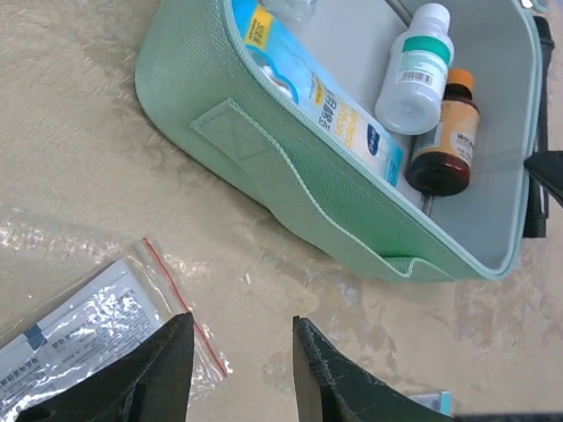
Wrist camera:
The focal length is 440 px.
When you look at this photo, can you tell me which of the two, the medicine kit or the brown bottle at (438,169), is positioned farther away from the camera that took it?
brown bottle
What would you say the width of the white bottle at (421,56) is (cm)? Digits only.
4.5
Can u tell how long the white bottle at (421,56) is
Report lengths in cm. Digits only.
10.1
Work out how far the white bottle at (421,56) is from the camera's viewpoint. Report lengths in cm. Digits only.
31.9
How far is the white bottle at (421,56) from the brown bottle at (438,169) (cm)? Digits only.
8.4
